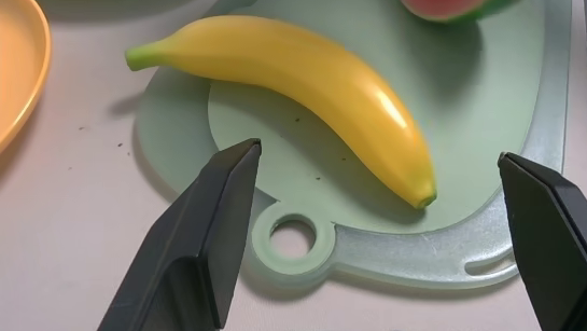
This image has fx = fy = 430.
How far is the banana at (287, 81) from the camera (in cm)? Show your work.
Actual size: about 13.1 cm
Opposite edges: (181, 30), (427, 150)
Size in pixels = sqrt((427 - 181)^2 + (150 - 30)^2) = 274 px
Depth = focal length * actual size / size in pixels = 430 * 13.1 / 274 = 20.6 cm
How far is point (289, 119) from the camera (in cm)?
21.5
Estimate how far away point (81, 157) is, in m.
0.195
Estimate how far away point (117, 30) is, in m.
0.249
